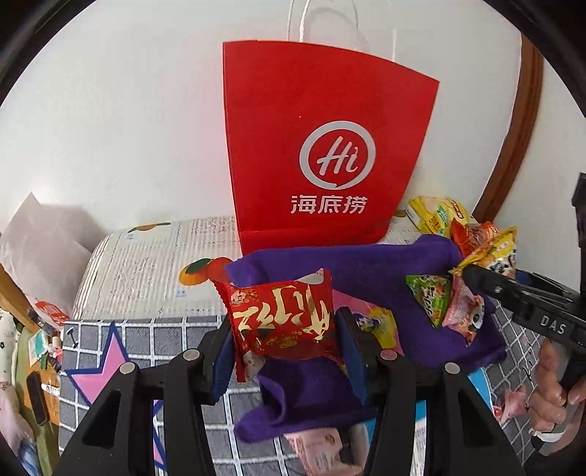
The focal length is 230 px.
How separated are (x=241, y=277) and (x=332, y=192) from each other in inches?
5.67

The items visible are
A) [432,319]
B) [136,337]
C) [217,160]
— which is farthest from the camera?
[217,160]

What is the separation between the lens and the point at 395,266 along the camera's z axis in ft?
0.99

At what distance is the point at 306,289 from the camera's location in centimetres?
10.7

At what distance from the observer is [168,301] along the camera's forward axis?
0.26m

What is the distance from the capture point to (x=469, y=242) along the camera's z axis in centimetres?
30.0

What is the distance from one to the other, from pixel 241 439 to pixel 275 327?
0.16 meters

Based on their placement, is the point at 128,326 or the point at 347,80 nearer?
the point at 347,80

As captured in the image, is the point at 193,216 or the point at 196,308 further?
the point at 193,216

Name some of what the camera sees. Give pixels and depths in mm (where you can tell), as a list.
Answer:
- purple cloth (366, 271): 295 mm
- white bag (40, 234)
- red snack packet (282, 322): 94 mm
- tall red paper bag (322, 147): 204 mm

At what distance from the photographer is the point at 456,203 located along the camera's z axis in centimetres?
37.9

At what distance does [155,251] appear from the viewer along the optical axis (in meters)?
0.31

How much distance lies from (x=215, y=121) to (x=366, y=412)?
383 mm

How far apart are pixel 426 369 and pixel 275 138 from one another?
208 mm

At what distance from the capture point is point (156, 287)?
0.27 m

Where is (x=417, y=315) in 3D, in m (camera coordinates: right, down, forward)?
(0.173, 0.082, 0.260)

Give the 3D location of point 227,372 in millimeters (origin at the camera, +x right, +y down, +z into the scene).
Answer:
(-25, 47, 79)

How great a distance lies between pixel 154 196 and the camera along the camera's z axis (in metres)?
0.32
